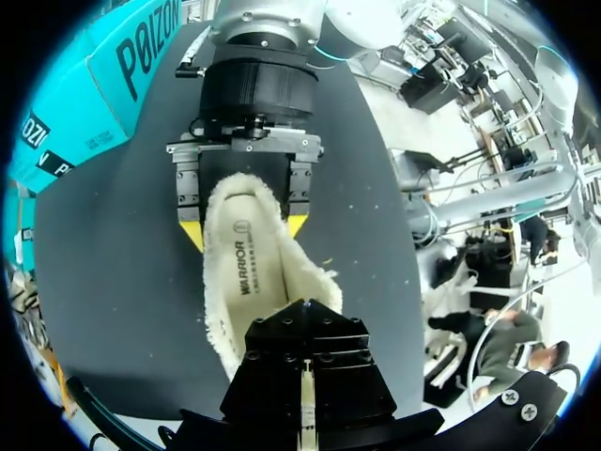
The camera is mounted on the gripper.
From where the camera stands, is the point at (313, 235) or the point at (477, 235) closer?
the point at (313, 235)
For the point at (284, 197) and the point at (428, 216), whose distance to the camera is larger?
the point at (428, 216)
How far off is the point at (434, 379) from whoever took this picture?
107.8cm
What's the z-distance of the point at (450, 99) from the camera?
132.9cm
